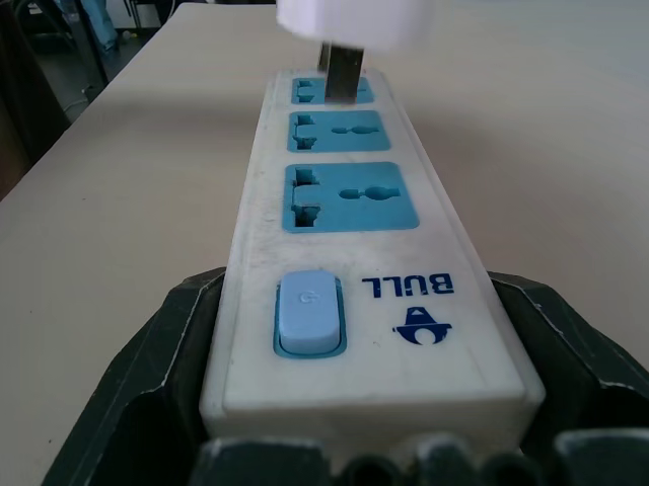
Q: What depth does the camera see pixel 381,201 at? I need it in inches. A rough figure will do. Answer in JSON.
A: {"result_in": 4}
Q: So how far away from us is the blue switch located at 307,313 in this picture? I need it in inches. A rough figure will do. Answer in JSON.
A: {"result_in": 3}
Q: What is the distance between the camera and pixel 460,260? I need it in inches. A rough figure will do. Answer in JSON.
A: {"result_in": 3}
